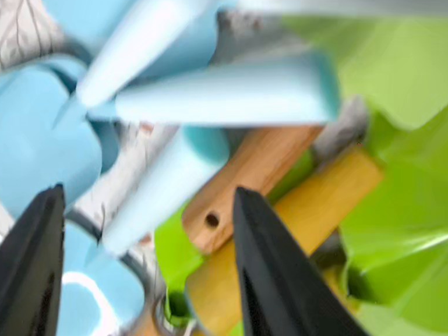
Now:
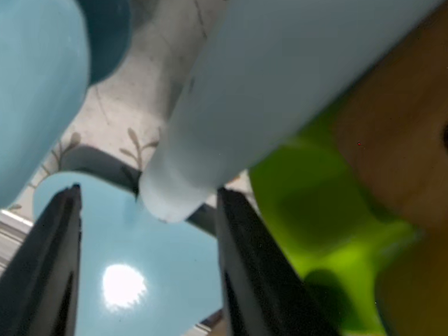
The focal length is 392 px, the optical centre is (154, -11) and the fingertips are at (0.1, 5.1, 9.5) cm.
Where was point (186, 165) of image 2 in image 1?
[129, 223]
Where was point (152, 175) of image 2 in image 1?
[110, 230]
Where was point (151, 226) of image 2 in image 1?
[103, 261]
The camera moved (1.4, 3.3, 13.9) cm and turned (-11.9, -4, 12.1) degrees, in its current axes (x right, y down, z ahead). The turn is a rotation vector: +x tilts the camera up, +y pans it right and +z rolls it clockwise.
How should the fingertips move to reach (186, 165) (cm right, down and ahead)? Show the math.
Same point in image 1: (129, 223)
Lens distortion: small, but non-square pixels can throw off triangulation
Estimated depth ≈ 9.0 cm
Right of the camera ≈ 0.7 cm
Down from the camera ≈ 3.8 cm
Offset = (right, down, depth) − fingertips = (0.7, 3.8, 9.0) − (0.1, 5.1, 9.5) = (0.6, -1.3, -0.5) cm
Between the fingers? maybe
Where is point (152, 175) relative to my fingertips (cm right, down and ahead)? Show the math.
Same point in image 1: (110, 230)
Lens distortion: small, but non-square pixels can throw off triangulation
Estimated depth ≈ 10.6 cm
Right of the camera ≈ -0.1 cm
Down from the camera ≈ 4.7 cm
Offset = (right, down, depth) − fingertips = (-0.1, 4.7, 10.6) − (0.1, 5.1, 9.5) = (-0.2, -0.4, 1.1) cm
Between the fingers? maybe
